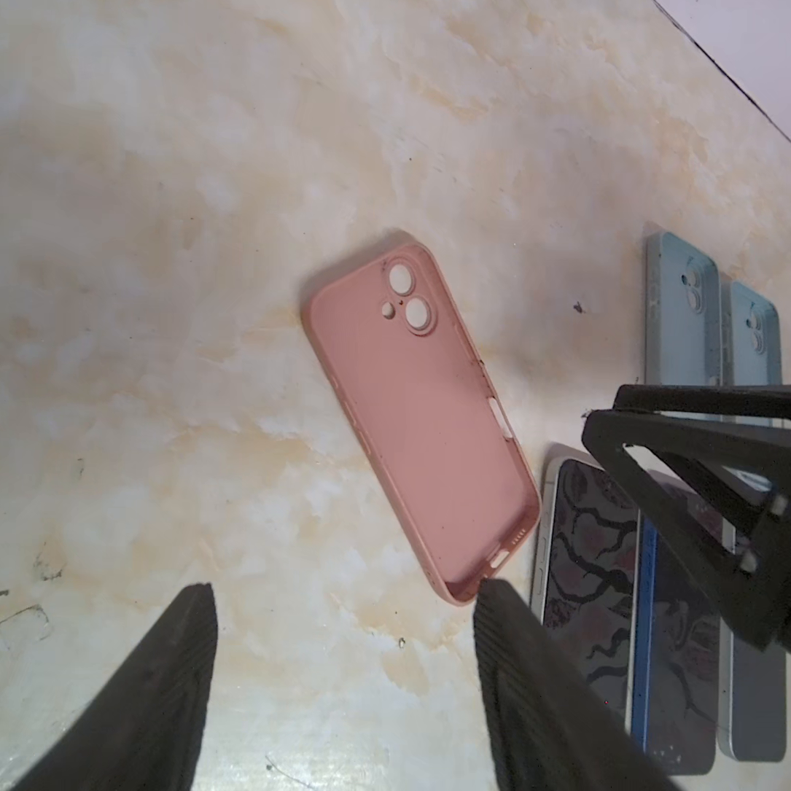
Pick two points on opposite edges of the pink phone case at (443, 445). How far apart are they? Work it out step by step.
Actual size ≈ 15.6 cm
Endpoints: (356, 267), (502, 564)
Size in the image = √((502 - 356)² + (564 - 267)²) = 331 px
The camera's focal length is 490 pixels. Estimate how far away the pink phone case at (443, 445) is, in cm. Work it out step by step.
Depth = focal length × actual size / size in the image = 490 × 15.6 / 331 = 23.1 cm
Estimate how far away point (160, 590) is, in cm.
17.1
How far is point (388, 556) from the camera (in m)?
0.216
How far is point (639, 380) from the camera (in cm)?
32.6
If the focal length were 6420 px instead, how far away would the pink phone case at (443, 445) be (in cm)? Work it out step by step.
Depth = focal length × actual size / size in the image = 6420 × 15.6 / 331 = 302.6 cm
